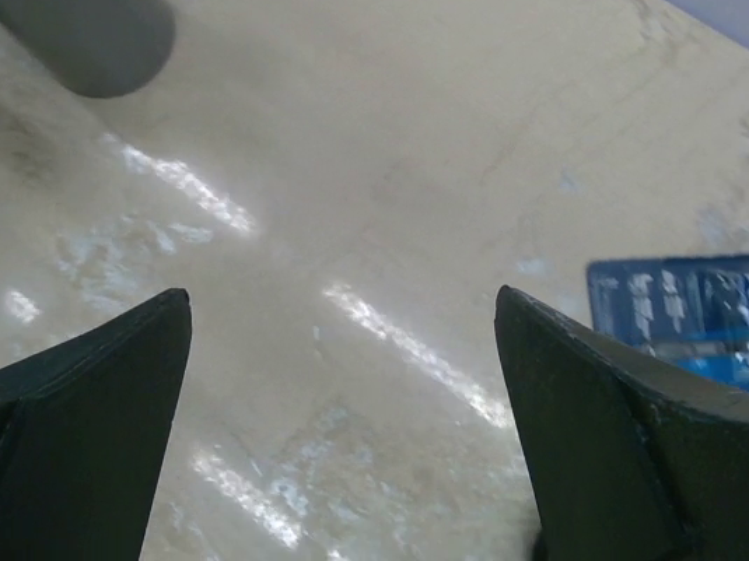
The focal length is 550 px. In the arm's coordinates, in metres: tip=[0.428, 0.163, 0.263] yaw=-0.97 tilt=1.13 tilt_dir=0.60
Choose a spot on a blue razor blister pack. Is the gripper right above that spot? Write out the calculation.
Blue razor blister pack: pixel (707, 315)
Spot straight below the gripper: (347, 346)
Error right in the picture ≈ 0.255 m
Error up in the picture ≈ 0.019 m
Picture right, in the arm's axes = (cos(yaw), sin(yaw)) = (cos(-0.97), sin(-0.97)) = (0.565, -0.825)
Picture up, in the arm's axes = (-sin(yaw), cos(yaw)) = (0.825, 0.565)
Move = error right · picture right + error up · picture up = 0.255 · (0.565, -0.825) + 0.019 · (0.825, 0.565) = (0.160, -0.200) m
New position = tip + move = (0.428, 0.163) + (0.160, -0.200) = (0.588, -0.037) m
Distance to move = √(0.160² + (-0.200)²) = 0.256 m
Lined up (within 0.02 m)? 0.256 ≥ 0.02, so no
